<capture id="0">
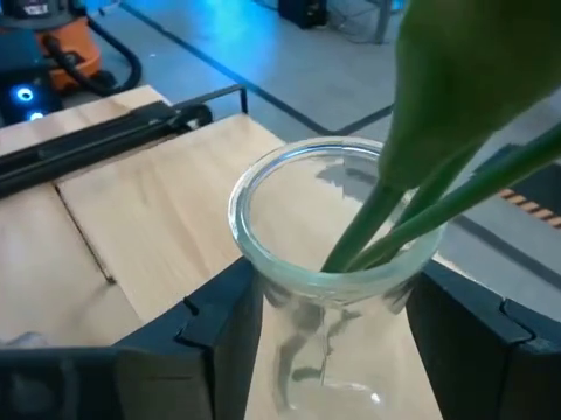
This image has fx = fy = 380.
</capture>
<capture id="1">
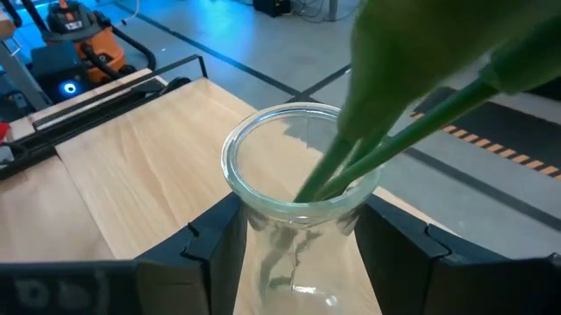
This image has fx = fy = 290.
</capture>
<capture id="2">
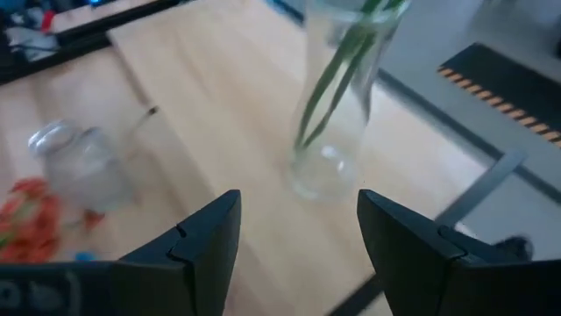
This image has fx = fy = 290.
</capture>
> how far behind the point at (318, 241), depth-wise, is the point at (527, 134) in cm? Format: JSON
{"answer_cm": 129.6}
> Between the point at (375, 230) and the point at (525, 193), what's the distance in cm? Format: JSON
{"answer_cm": 166.4}
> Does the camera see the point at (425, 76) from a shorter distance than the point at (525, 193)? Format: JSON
{"answer": false}
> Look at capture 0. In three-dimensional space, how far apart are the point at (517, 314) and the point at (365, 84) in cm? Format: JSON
{"answer_cm": 268.1}
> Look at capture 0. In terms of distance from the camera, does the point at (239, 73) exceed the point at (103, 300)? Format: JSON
{"answer": true}
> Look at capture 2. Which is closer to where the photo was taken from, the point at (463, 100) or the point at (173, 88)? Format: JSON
{"answer": "point at (173, 88)"}
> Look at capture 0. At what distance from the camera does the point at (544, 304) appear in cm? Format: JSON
{"answer_cm": 135.8}
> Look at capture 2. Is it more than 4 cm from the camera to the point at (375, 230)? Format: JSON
{"answer": true}
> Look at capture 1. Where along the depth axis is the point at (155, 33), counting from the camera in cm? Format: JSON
{"answer_cm": 309.0}
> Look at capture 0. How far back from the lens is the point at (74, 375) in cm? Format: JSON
{"answer_cm": 3.5}
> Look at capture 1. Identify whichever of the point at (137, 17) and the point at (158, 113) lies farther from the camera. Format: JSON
{"answer": "point at (137, 17)"}
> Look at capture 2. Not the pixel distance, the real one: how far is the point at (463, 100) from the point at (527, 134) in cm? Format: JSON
{"answer_cm": 35.7}
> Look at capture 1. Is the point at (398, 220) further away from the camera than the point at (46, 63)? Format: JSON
{"answer": false}
